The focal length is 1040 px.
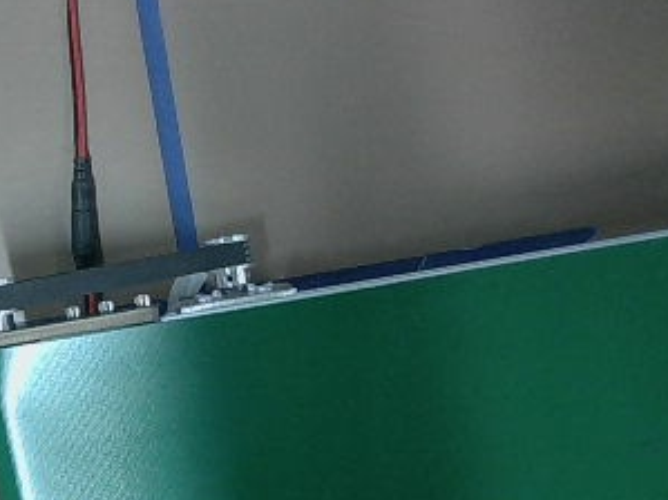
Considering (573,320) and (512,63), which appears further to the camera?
(512,63)

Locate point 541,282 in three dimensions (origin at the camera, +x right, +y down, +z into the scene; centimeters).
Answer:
(8.1, 1.3, 42.4)

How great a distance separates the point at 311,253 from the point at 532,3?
149 millimetres

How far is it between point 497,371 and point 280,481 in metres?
0.097

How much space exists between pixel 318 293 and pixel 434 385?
0.059 meters

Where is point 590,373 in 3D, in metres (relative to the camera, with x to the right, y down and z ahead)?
(0.102, 0.050, 0.427)

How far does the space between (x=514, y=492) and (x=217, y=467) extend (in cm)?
12.0

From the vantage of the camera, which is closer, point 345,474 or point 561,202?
point 345,474

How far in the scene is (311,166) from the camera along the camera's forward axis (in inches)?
19.02

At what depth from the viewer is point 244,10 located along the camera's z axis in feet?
1.566

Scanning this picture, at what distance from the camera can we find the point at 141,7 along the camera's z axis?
0.472 meters

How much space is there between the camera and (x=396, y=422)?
16.43 inches

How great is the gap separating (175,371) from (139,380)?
0.015 metres

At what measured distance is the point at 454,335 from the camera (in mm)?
420

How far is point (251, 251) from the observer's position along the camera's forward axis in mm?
482

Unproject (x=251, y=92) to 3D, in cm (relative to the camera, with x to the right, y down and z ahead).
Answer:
(-3.8, -7.1, 47.9)

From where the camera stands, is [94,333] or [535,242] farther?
[535,242]

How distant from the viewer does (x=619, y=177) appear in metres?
0.501

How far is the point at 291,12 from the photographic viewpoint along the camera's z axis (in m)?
0.480

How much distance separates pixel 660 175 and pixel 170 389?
25.0cm

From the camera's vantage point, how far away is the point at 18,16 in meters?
0.465
